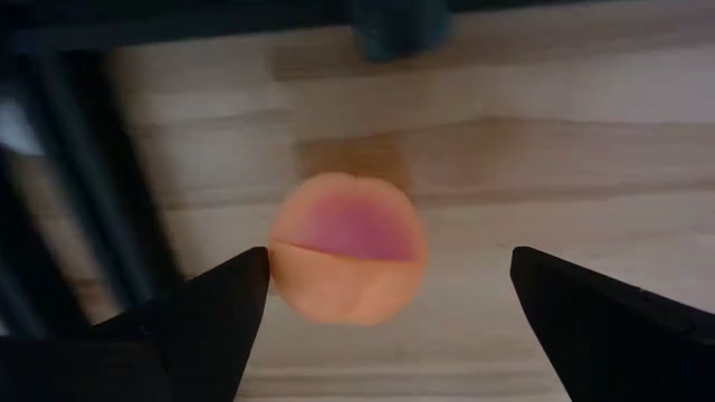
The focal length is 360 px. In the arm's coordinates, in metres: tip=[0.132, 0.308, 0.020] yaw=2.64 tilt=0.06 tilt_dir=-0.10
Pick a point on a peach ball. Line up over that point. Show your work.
Peach ball: at (346, 241)
Going straight down, the gripper lands at: (393, 267)
Offset right in the image ≈ -0.014 m
Offset up in the image ≈ 0.008 m
Image right, in the arm's axes = (cos(yaw), sin(yaw)) = (cos(2.64), sin(2.64)) = (-0.877, 0.481)
Image up, in the arm's axes = (-sin(yaw), cos(yaw)) = (-0.481, -0.877)
Move = offset right × image right + offset up × image up = -0.014 × (-0.877, 0.481) + 0.008 × (-0.481, -0.877) = (0.008, -0.014) m
Target = tip + move = (0.132, 0.308) + (0.008, -0.014) = (0.140, 0.294) m
Distance to move = √(0.008² + (-0.014)²) = 0.016 m
Already lined up (within 0.02 m)? 0.016 < 0.02, so yes
